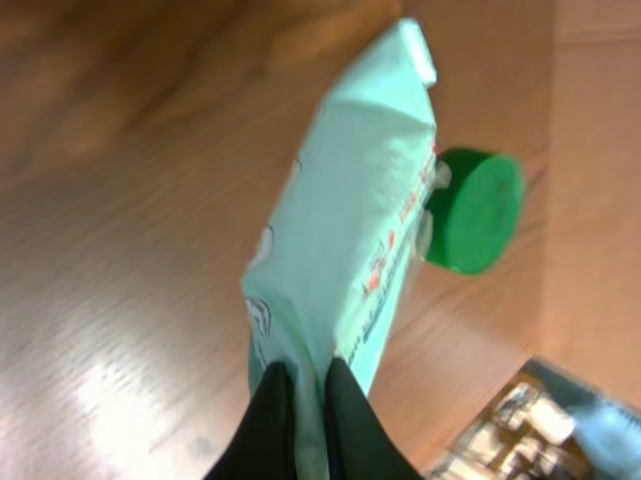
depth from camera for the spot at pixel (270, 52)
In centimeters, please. 21.5
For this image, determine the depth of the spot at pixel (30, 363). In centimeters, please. 18.6
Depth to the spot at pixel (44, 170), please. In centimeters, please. 16.8
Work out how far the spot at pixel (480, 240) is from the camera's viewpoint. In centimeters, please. 22.7
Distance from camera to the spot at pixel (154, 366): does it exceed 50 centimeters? No.
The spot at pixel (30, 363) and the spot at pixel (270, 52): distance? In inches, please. 7.2
